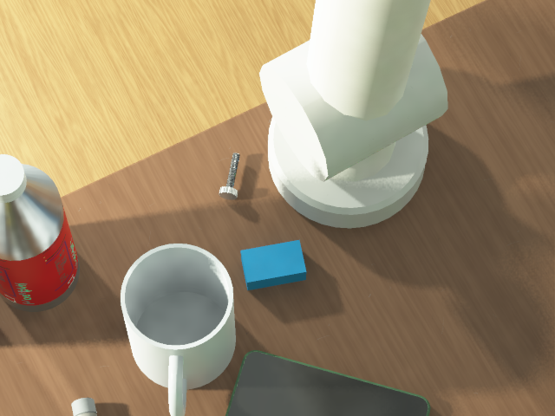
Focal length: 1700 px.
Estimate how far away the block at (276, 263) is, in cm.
127.5
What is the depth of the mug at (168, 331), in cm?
125.5
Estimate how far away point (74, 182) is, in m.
2.00
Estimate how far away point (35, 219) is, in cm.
116.7
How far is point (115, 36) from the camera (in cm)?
207.2
